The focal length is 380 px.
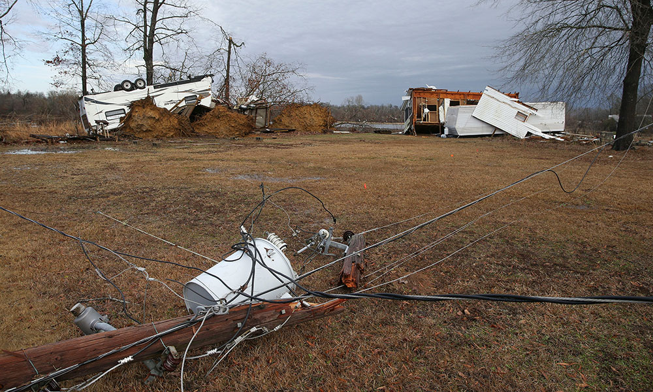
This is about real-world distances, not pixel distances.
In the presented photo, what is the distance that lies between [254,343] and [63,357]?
1177mm

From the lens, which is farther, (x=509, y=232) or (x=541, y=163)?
(x=541, y=163)

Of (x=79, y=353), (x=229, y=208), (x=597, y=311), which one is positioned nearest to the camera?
(x=79, y=353)

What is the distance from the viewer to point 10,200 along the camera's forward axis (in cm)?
649

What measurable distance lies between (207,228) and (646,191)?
8.37m

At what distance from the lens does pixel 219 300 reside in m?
2.49

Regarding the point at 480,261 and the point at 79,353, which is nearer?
the point at 79,353

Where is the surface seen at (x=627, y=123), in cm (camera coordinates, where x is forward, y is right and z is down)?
(1397, 1120, -271)

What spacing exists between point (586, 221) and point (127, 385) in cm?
599

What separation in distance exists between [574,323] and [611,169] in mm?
9709

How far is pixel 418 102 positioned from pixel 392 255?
2351 cm

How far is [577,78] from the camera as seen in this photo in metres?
13.3

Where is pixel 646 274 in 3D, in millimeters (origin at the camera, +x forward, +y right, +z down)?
(3793, 3232, 787)

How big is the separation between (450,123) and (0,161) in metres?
21.9

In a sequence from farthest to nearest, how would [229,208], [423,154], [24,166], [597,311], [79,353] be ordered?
[423,154]
[24,166]
[229,208]
[597,311]
[79,353]

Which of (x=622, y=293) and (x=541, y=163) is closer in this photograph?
(x=622, y=293)

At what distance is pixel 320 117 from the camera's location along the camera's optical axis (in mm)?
27141

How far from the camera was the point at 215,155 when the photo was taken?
1330 centimetres

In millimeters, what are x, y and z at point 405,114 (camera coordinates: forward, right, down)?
(30375, 6359, -6570)

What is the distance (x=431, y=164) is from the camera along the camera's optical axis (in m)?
11.7

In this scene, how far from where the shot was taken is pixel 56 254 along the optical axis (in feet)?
13.8

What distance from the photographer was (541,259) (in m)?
4.21

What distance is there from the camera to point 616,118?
87.0 ft
